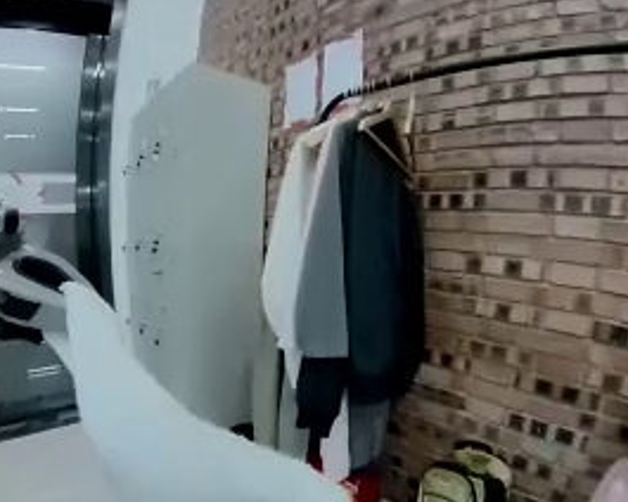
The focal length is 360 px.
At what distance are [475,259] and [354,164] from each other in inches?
18.75

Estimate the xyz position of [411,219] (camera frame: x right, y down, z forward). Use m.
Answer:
(0.276, -0.098, 1.019)

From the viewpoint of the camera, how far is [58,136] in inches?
81.40

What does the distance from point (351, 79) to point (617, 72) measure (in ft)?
2.959

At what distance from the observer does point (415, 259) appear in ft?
3.350

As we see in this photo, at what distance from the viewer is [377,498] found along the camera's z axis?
1145mm

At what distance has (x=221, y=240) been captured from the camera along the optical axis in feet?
5.350

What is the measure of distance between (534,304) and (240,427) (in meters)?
1.477

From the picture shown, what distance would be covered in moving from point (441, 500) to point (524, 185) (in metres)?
0.921

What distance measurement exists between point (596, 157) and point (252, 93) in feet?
4.742

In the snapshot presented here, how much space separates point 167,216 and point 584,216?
154.2 centimetres

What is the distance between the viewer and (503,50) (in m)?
0.928

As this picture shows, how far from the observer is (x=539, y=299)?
0.827 m

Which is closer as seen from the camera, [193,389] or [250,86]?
[193,389]

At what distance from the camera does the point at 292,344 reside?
78.4 centimetres

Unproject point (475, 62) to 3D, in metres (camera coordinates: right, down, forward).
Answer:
(0.363, -0.459, 0.782)

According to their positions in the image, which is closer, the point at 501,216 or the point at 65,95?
the point at 501,216

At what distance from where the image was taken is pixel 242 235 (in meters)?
1.706

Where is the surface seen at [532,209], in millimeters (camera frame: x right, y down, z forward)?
(567, -132, 861)

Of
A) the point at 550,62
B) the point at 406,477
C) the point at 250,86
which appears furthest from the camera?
the point at 250,86

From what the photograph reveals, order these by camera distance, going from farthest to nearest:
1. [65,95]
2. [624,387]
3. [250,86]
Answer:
[65,95] > [250,86] > [624,387]

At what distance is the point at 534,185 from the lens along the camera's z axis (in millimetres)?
860

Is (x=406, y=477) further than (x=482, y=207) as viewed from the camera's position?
Yes
